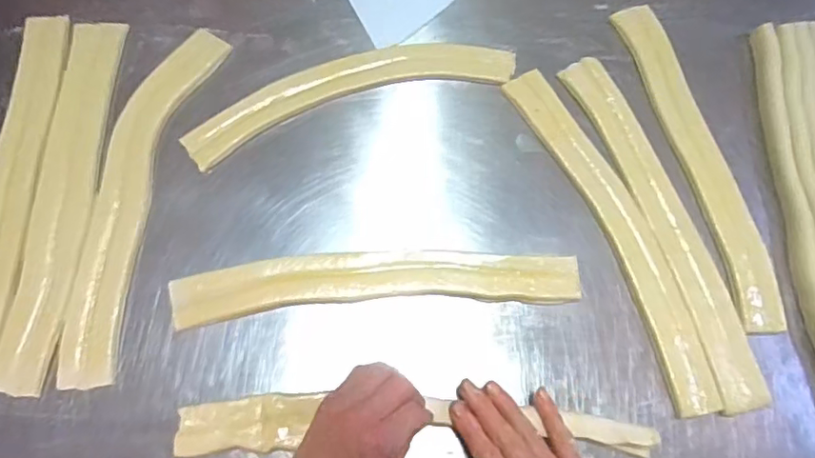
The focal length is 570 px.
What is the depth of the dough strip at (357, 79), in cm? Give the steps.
Edges: (181, 144), (501, 50)
Physical size ≈ 32.1 cm
Apparent size = √((501 − 181)² + (144 − 50)²) = 334 px
Depth = focal length × physical size ÷ apparent size = 570 × 32.1 ÷ 334 = 54.8 cm
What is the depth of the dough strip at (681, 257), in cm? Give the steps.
Edges: (582, 59), (755, 408)
Physical size ≈ 35.6 cm
Apparent size = √((755 − 582)² + (408 − 59)²) = 390 px
Depth = focal length × physical size ÷ apparent size = 570 × 35.6 ÷ 390 = 52.0 cm
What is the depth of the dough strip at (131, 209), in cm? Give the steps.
Edges: (192, 34), (64, 390)
Physical size ≈ 33.7 cm
Apparent size = √((192 − 64)² + (390 − 34)²) = 378 px
Depth = focal length × physical size ÷ apparent size = 570 × 33.7 ÷ 378 = 50.8 cm
